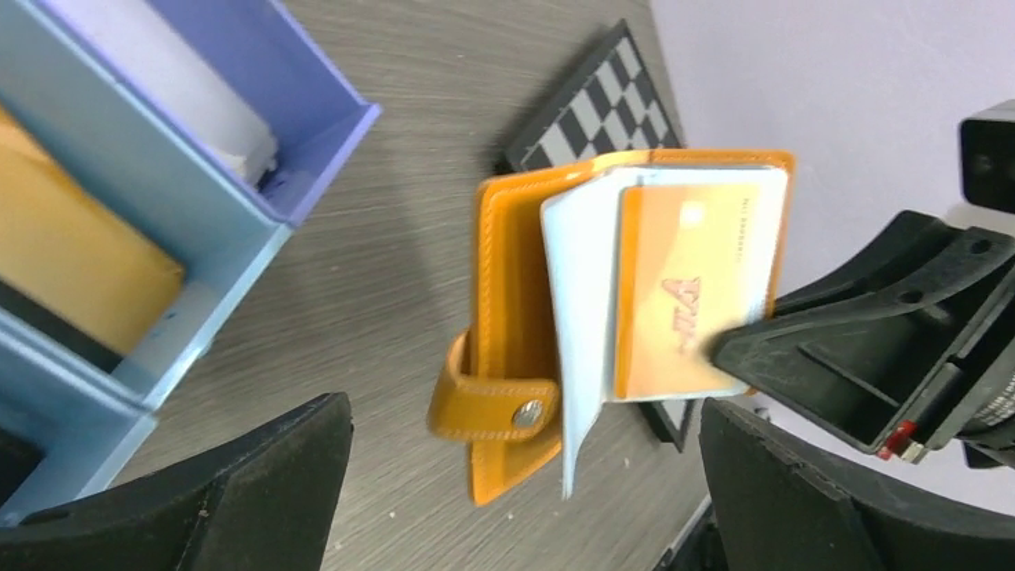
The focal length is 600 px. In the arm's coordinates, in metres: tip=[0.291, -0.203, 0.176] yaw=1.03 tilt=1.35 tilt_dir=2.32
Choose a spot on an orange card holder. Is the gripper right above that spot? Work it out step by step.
Orange card holder: pixel (495, 410)
Spot straight below the gripper: (456, 417)
Error right in the picture ~ 0.009 m
Error up in the picture ~ 0.003 m
Picture right, in the arm's axes = (cos(yaw), sin(yaw)) = (cos(1.03), sin(1.03)) = (0.515, 0.857)
Picture up, in the arm's axes = (-sin(yaw), cos(yaw)) = (-0.857, 0.515)
Move = error right * picture right + error up * picture up = 0.009 * (0.515, 0.857) + 0.003 * (-0.857, 0.515) = (0.002, 0.009) m
Goal = tip + move = (0.291, -0.203) + (0.002, 0.009) = (0.293, -0.194) m
Length of the move = sqrt(0.002**2 + 0.009**2) = 0.009 m
Lined up (within 0.02 m)? 0.009 < 0.02, so yes
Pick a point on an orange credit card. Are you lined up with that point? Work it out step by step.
Orange credit card: pixel (686, 297)
Spot straight below the gripper: (456, 417)
Error right in the picture ~ 0.085 m
Error up in the picture ~ 0.055 m
Picture right, in the arm's axes = (cos(yaw), sin(yaw)) = (cos(1.03), sin(1.03)) = (0.515, 0.857)
Picture up, in the arm's axes = (-sin(yaw), cos(yaw)) = (-0.857, 0.515)
Move = error right * picture right + error up * picture up = 0.085 * (0.515, 0.857) + 0.055 * (-0.857, 0.515) = (-0.003, 0.101) m
Goal = tip + move = (0.291, -0.203) + (-0.003, 0.101) = (0.288, -0.102) m
Length of the move = sqrt((-0.003)**2 + 0.101**2) = 0.101 m
Lined up (within 0.02 m)? 0.101 >= 0.02, so no
